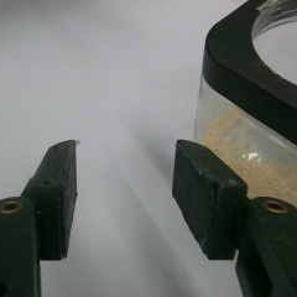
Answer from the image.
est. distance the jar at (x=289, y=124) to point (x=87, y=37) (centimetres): 20.3
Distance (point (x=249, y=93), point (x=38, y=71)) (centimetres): 19.1
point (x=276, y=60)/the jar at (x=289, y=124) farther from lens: point (x=276, y=60)
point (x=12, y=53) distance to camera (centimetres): 24.4
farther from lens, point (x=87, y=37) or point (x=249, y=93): point (x=87, y=37)
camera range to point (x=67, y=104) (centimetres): 20.6
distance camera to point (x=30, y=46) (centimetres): 24.7
